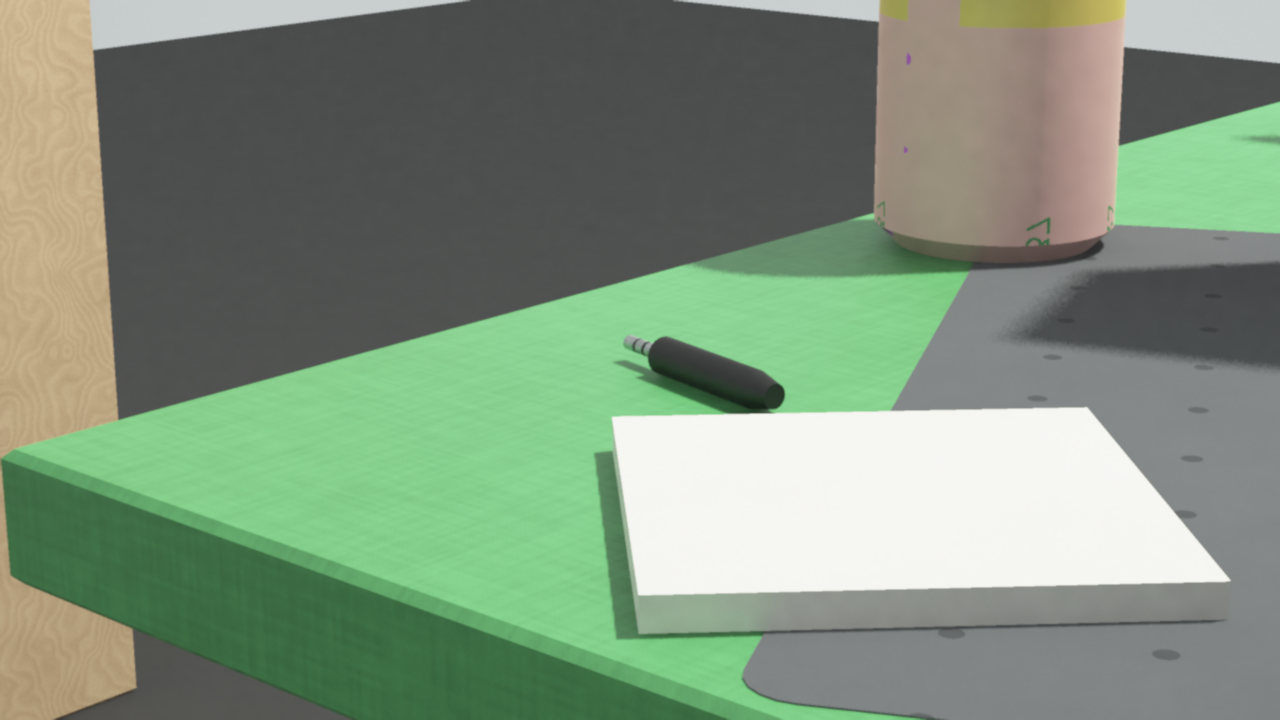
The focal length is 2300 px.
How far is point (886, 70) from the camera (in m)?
0.629
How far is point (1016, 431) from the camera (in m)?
0.457
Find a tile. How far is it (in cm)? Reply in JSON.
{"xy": [898, 523], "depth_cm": 40.6}
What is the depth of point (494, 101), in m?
4.854
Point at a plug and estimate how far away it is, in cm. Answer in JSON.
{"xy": [709, 372], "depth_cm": 50.1}
